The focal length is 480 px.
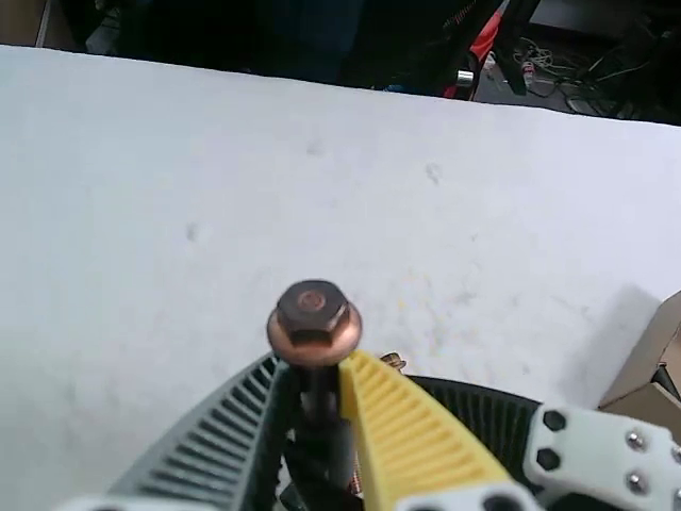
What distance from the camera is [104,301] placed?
12.82 inches

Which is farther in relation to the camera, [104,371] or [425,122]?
[425,122]

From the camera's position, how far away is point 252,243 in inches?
14.70

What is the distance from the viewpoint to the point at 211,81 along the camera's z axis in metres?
0.479

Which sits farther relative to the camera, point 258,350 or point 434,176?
point 434,176

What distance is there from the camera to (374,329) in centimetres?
35.2

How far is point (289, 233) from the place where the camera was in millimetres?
385

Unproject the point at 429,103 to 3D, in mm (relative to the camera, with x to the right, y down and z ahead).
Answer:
(95, -167, 520)

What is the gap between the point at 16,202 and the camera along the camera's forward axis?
14.07 inches

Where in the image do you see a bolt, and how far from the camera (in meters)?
(314,315), 0.118 meters

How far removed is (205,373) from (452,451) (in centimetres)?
25.1

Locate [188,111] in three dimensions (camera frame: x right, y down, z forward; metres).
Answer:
(-0.143, -0.137, 0.449)

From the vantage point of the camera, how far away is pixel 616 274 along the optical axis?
1.428ft

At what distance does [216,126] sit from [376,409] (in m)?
0.391

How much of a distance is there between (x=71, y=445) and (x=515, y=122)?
0.497m

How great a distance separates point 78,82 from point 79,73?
0.56 inches

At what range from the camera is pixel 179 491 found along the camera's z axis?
8.5 cm
